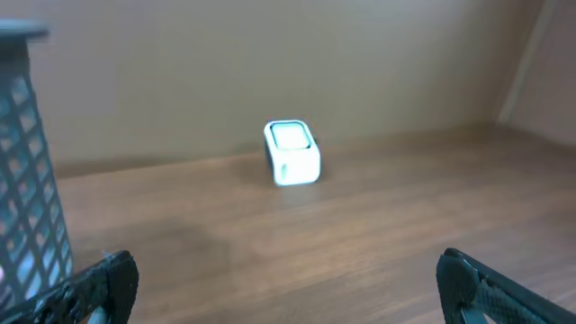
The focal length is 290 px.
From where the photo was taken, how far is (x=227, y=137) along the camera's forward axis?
65.9 cm

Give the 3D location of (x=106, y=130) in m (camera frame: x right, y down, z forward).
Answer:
(-0.355, -0.063, 0.565)

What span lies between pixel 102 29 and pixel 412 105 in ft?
2.397

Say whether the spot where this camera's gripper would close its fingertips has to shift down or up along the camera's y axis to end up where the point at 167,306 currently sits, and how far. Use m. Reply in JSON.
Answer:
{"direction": "down", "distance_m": 0.128}

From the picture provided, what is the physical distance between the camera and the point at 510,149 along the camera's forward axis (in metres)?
0.747

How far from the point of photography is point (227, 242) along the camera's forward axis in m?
0.419

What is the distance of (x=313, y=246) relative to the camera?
416mm

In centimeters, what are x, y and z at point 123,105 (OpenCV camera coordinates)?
(-31.7, -10.9, 55.6)

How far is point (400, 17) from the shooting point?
66.7 centimetres

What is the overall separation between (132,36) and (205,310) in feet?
1.526

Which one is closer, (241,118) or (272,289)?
(272,289)

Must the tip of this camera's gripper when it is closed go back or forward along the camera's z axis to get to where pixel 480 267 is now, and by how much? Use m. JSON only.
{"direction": "back", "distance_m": 0.018}

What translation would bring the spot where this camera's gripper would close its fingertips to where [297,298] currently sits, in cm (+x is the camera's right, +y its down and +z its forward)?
(1.1, 12.5, 24.4)

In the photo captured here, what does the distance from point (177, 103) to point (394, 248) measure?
48.0cm

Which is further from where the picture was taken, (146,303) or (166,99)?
(166,99)

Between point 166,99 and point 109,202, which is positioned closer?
point 109,202

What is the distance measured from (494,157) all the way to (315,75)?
0.479m

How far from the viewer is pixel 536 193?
56.0cm

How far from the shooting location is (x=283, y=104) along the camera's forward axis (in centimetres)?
67.0

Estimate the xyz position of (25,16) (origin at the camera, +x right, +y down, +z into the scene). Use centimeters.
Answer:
(-40.7, -22.5, 44.8)

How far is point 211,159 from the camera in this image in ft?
2.103

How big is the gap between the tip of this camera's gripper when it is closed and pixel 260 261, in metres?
0.311

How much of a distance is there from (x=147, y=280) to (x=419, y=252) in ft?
1.193

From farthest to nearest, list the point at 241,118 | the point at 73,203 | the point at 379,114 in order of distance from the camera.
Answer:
the point at 379,114
the point at 241,118
the point at 73,203

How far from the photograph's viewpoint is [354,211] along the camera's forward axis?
1.609ft

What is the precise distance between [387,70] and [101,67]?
24.27 inches

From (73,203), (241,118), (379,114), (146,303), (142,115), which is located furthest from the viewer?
(379,114)
